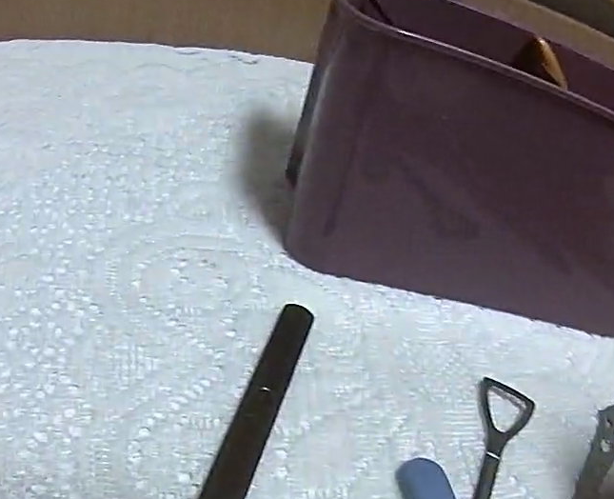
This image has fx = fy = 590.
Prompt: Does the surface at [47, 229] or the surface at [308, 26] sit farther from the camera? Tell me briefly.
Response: The surface at [308, 26], by depth.

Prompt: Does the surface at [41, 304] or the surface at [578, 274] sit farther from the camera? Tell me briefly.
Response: The surface at [578, 274], by depth.

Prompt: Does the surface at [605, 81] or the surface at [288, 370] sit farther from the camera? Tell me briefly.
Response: The surface at [605, 81], by depth.

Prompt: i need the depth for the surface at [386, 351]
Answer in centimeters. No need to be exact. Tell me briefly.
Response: 22 cm from the camera.

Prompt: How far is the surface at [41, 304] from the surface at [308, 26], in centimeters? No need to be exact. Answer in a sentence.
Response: I'd say 27 cm.

